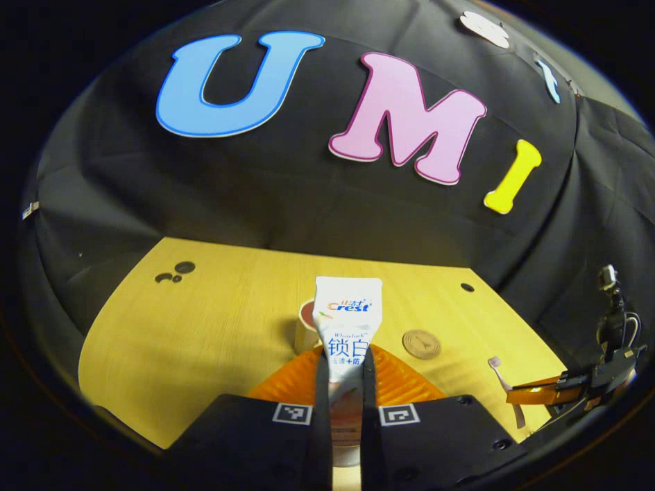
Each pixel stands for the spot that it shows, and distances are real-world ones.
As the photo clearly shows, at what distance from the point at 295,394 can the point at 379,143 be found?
471 mm

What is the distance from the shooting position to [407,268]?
0.66 metres

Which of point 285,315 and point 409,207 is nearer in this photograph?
point 285,315

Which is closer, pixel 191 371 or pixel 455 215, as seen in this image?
pixel 191 371

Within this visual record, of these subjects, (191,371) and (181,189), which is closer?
(191,371)

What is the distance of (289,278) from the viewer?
52.6cm

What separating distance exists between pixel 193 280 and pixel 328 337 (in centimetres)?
43.9

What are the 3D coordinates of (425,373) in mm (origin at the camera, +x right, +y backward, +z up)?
(175, -317, -270)

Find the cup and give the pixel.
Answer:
(306, 322)

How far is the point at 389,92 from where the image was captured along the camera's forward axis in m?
0.33

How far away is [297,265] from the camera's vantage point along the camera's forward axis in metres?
0.58

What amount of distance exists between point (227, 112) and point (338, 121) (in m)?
0.22

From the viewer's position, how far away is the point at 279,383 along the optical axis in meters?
0.09

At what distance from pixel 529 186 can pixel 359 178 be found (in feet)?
2.00

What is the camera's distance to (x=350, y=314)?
0.13 metres

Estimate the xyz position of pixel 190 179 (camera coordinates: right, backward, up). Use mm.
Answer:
(-313, -414, 169)

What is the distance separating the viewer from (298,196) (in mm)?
483

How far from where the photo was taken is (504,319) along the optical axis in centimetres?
47.8
